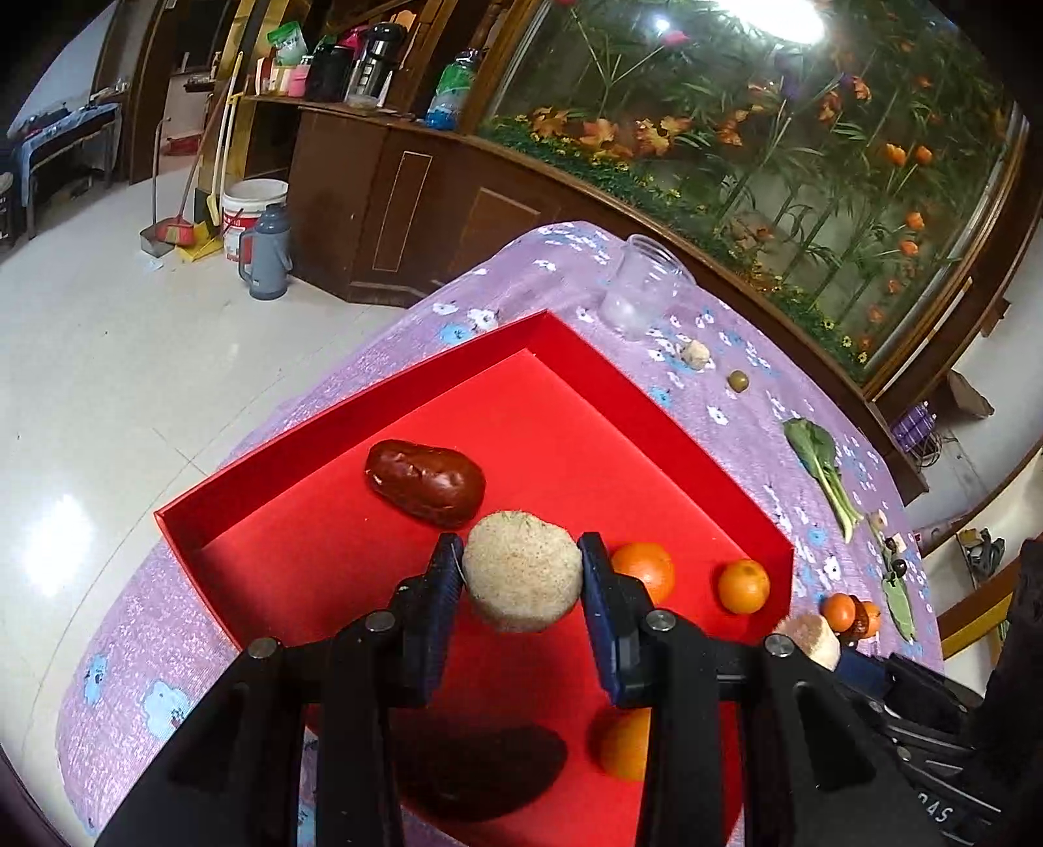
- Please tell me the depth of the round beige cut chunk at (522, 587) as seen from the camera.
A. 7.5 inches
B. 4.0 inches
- B
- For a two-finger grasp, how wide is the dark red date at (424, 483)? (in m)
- 0.029 metres.
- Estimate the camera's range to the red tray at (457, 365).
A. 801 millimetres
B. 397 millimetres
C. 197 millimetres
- C
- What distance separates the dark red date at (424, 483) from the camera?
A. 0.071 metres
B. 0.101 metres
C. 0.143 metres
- C
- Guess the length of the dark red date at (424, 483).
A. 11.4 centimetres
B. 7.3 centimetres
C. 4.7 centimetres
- C
